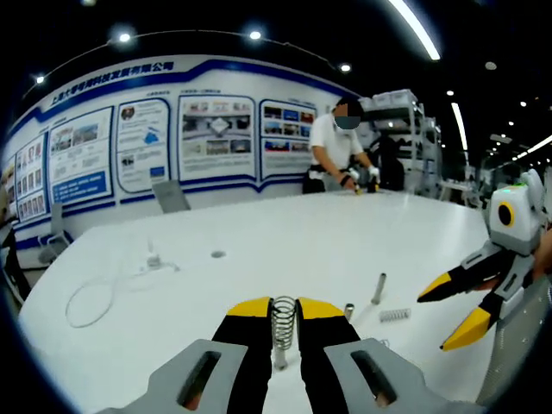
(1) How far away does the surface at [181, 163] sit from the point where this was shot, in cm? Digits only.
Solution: 177.0
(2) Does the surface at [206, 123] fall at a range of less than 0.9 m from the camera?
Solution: No.
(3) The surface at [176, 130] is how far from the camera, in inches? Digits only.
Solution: 64.6
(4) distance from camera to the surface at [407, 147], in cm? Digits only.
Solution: 169.2
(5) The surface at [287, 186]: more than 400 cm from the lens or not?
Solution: No.
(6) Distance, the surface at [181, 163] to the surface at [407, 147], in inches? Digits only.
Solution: 102.9
